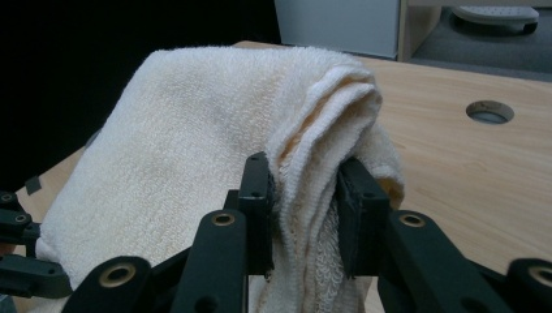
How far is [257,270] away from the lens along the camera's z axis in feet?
0.259

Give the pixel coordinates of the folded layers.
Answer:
(313, 162)

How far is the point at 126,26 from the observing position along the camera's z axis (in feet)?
3.188

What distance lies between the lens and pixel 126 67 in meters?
1.026

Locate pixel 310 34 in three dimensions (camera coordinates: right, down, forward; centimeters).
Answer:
(20.1, -69.9, 162.4)

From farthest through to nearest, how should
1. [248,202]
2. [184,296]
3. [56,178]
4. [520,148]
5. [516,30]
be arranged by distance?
[516,30]
[56,178]
[520,148]
[248,202]
[184,296]

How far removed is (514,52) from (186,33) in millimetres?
1521

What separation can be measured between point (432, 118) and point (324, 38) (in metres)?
1.376

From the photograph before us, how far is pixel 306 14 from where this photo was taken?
5.110 ft

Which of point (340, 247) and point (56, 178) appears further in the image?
point (56, 178)

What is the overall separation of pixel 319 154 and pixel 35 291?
0.175 meters

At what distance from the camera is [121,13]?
94.3 centimetres

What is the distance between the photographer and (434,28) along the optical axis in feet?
5.517

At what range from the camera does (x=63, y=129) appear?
3.059 ft

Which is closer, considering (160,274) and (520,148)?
(160,274)

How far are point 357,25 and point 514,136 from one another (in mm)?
1307

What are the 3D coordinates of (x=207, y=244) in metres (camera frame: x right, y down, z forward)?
(-0.014, 0.019, 0.060)

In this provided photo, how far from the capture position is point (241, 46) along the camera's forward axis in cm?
68.6
